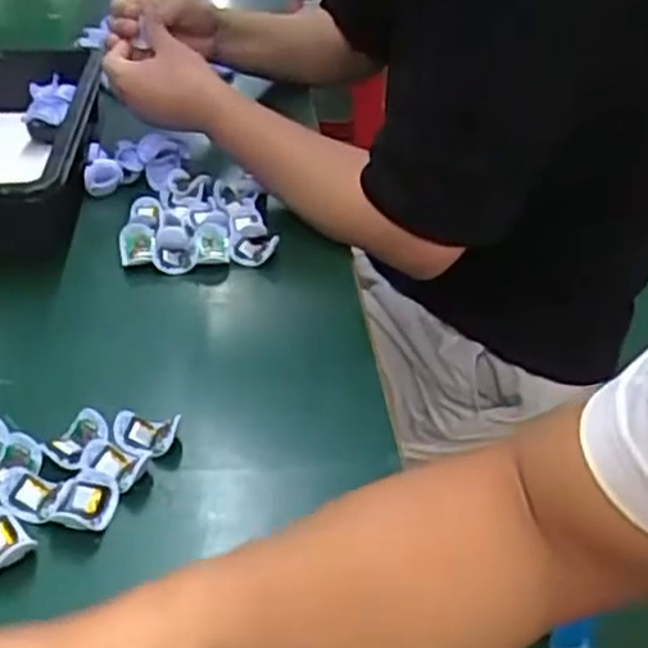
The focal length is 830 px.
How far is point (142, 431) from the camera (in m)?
0.536
